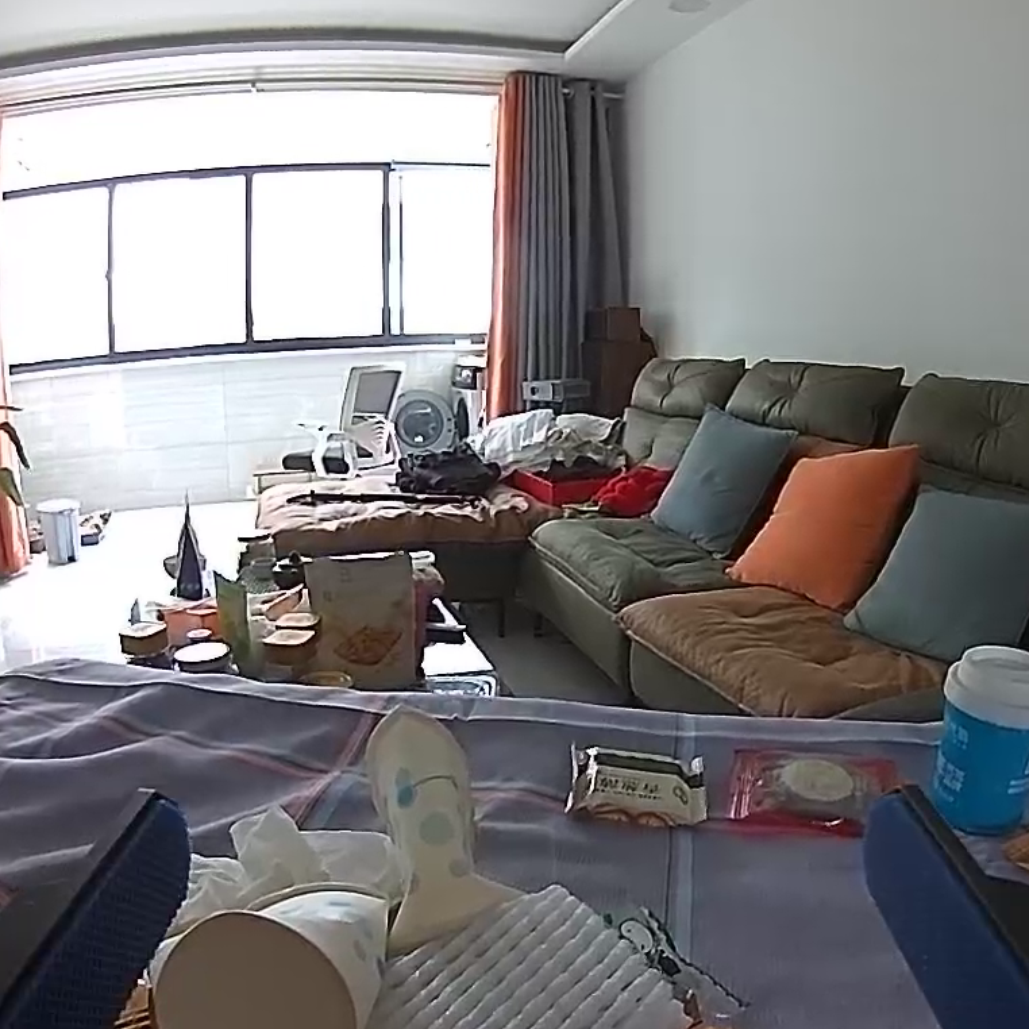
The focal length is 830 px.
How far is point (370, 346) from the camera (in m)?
4.992
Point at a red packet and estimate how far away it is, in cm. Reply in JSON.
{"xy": [797, 787], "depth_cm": 36.7}
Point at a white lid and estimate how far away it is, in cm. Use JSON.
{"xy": [1006, 678], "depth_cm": 31.9}
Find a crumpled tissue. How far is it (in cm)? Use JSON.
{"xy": [305, 848], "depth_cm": 27.7}
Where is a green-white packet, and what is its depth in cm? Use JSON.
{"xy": [635, 787], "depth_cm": 37.0}
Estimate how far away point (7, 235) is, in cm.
404.0
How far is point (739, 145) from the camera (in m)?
2.830
